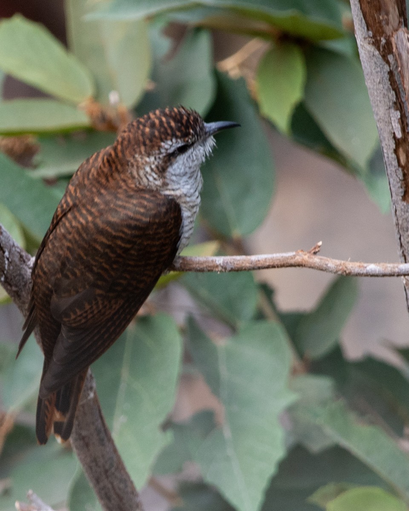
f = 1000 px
Operator: Does the green leaf at pixel (140,390) have a width larger than 110 millimetres? Format: JSON
Robot: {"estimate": false}
Operator: The green leaf at pixel (140,390) — real length? Give it in millimeters. Format: JSON
Robot: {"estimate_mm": 98}
Operator: depth from camera for the green leaf at pixel (140,390)
Give it in millimeters. Format: JSON
Robot: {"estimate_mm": 571}
